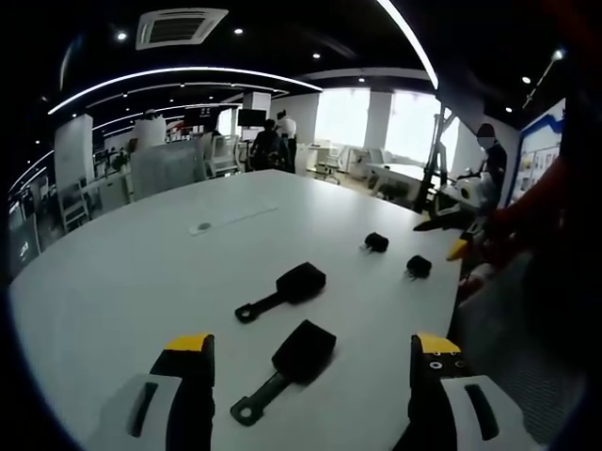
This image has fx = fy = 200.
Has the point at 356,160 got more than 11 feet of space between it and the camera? Yes.
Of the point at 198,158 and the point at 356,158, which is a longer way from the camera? The point at 356,158.
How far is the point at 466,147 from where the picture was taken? 9 feet.
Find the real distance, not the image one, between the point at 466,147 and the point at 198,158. 15 feet.
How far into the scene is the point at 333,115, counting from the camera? 15 feet.
